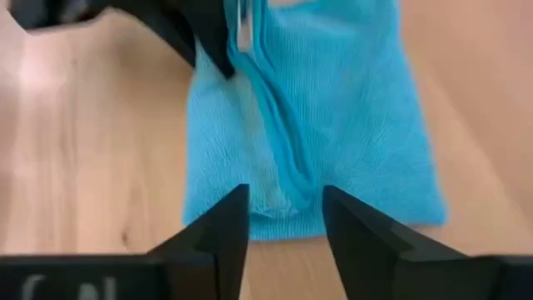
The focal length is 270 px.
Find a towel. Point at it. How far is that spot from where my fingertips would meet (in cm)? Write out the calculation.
Where the fingertips would meet: pixel (292, 196), depth ≈ 10.9 cm
Towel: pixel (334, 117), depth ≈ 14.9 cm
Ahead = object depth − fingertip depth = 14.9 − 10.9 = 4.0 cm
Right of the fingertips ≈ 2.7 cm
Down from the fingertips ≈ -3.7 cm
Distance = √(ahead² + right² + down²) = √(4.0² + 2.7² + (-3.7)²) = 6.1 cm
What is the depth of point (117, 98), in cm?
18.8
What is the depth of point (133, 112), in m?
0.182
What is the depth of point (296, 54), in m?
0.160
